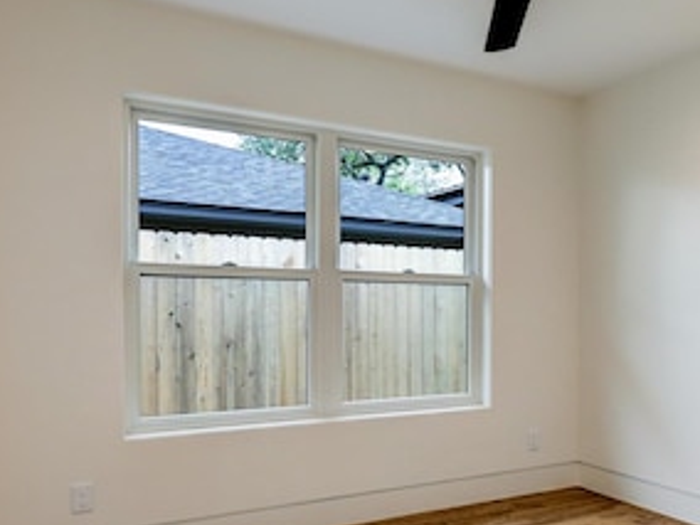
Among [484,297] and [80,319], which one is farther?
[484,297]

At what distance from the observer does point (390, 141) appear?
3.69 m

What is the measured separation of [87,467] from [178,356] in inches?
23.7

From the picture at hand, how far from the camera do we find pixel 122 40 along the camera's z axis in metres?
3.13

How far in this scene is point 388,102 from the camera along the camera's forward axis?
11.7 ft

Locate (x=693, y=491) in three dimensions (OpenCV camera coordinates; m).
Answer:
(1.78, 1.18, 3.08)

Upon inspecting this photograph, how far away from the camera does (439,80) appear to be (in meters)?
3.70

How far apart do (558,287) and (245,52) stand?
217 cm

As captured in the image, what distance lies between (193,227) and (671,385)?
2.56 meters

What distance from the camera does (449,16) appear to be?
3062 millimetres

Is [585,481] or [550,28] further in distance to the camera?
[585,481]

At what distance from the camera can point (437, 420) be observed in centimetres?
354

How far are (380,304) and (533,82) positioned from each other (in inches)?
62.2

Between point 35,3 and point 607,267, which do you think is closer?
point 35,3

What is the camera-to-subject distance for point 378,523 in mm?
3319

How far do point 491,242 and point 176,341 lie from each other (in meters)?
1.78

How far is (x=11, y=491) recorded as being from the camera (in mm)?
2819

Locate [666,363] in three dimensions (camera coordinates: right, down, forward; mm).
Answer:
(1711, 543, 3295)

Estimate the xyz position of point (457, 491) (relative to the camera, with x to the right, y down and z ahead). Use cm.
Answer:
(61, 129, 355)

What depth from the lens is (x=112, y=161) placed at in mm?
3069

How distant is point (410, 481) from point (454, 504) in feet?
1.03
